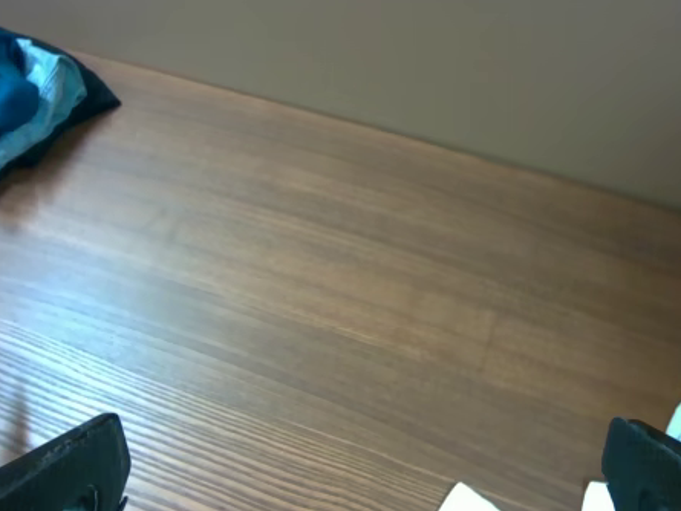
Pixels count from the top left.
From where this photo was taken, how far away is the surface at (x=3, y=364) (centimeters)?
57.4
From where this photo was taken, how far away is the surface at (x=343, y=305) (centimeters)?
62.8
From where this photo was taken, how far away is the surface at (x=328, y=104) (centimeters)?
83.6
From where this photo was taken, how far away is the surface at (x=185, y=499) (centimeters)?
49.4
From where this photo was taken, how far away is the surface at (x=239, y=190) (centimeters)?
74.2
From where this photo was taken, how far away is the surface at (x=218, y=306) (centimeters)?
62.5
